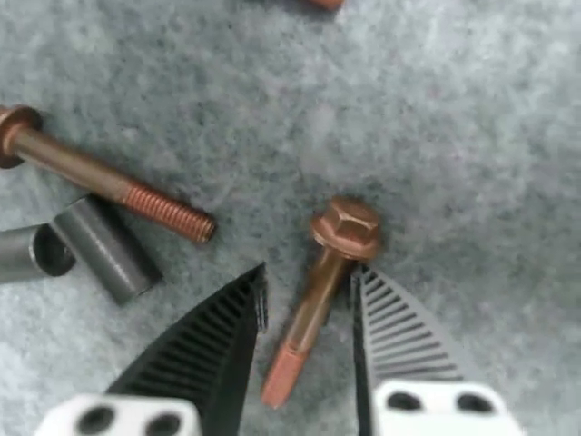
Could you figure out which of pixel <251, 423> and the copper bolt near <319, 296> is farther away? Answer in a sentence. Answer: Pixel <251, 423> is the more distant one.
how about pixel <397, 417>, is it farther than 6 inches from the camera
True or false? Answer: false
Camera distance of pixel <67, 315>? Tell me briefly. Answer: Around 5.8 inches.
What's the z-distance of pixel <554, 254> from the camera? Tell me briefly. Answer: 4.3 inches.
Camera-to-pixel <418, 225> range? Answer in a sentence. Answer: It's about 4.5 inches away.
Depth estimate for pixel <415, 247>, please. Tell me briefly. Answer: Looks like 4.6 inches.
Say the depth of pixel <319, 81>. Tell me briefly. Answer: 4.3 inches.
